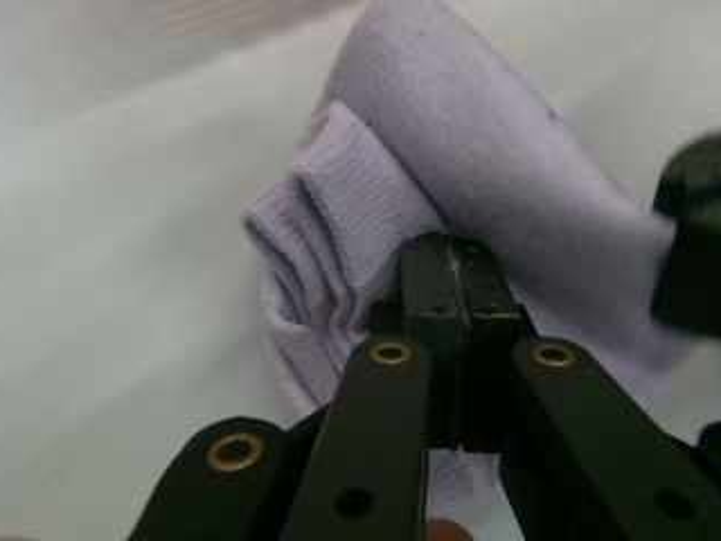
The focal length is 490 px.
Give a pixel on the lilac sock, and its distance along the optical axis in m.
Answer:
(476, 147), 0.084 m

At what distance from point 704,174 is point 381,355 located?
5.1 cm

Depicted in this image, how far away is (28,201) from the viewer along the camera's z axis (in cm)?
11.4

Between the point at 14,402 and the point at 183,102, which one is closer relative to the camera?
the point at 14,402

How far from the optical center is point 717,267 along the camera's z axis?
0.205ft

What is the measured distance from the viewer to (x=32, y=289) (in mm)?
106

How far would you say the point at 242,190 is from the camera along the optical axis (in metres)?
0.128

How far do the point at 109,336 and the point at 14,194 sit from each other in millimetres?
40

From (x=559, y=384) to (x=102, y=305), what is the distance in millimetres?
94

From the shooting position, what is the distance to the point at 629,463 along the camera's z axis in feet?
0.155

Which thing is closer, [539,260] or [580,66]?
[539,260]

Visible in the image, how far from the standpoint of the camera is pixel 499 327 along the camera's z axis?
0.074 meters

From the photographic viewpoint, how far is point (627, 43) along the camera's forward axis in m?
0.206

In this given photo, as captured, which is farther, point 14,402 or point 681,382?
point 681,382

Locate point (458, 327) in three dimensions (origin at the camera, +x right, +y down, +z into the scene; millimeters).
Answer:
(15, 9, 74)

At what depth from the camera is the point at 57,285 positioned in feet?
0.352

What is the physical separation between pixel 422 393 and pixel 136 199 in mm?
92

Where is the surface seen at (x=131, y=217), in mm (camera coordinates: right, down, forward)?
(-53, -12, 118)
